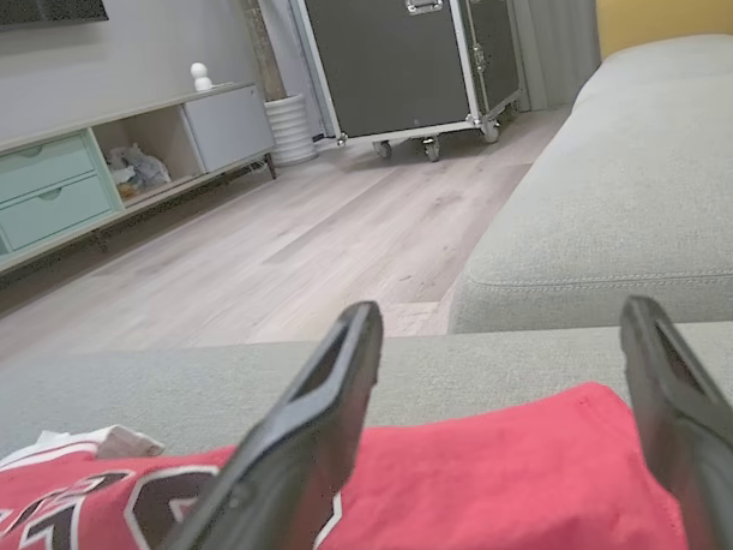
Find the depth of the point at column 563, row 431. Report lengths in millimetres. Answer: About 232 mm.
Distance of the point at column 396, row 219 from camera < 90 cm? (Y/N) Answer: N.
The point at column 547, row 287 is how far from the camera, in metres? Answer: The camera is 0.576 m from the point at column 547, row 287.
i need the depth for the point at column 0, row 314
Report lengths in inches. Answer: About 86.4 in.
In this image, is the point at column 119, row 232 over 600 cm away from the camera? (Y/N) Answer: N.
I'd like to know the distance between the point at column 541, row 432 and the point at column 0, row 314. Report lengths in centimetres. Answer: Looks like 232.1 cm.
